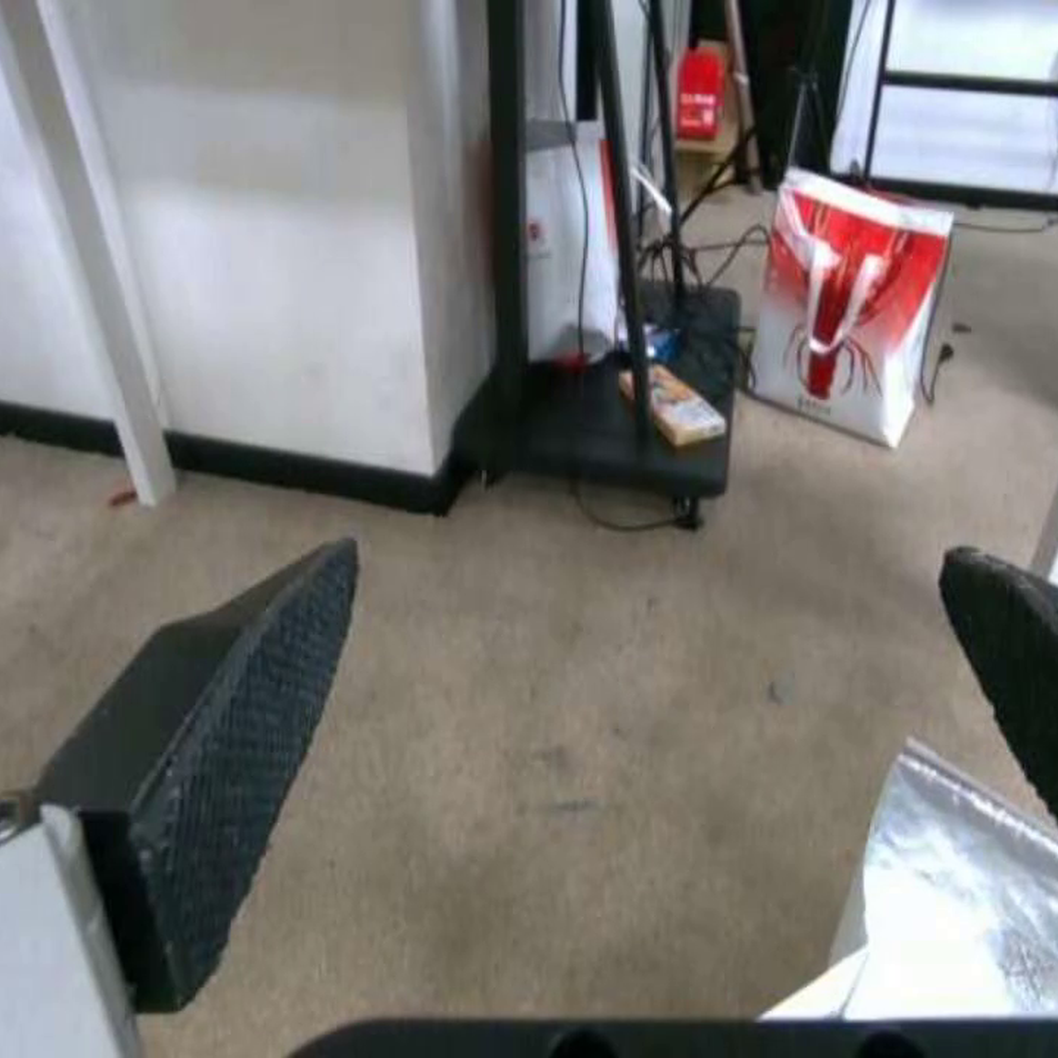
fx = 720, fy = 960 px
Edge to edge, the bag at [855, 266] spans 28 centimeters.
